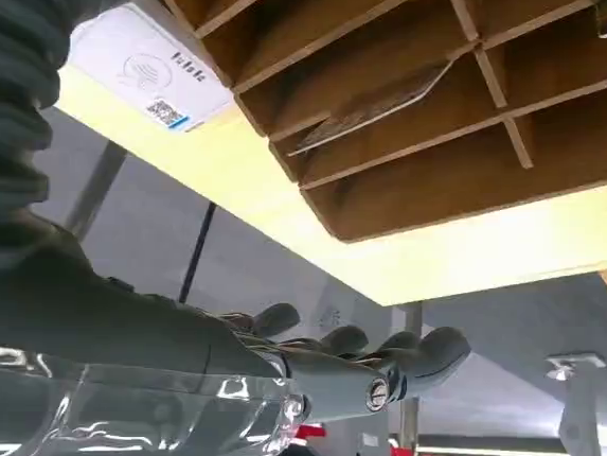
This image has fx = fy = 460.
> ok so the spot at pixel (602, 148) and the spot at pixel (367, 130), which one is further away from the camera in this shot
the spot at pixel (367, 130)
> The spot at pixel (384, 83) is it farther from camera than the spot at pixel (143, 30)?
no
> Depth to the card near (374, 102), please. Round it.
17 centimetres
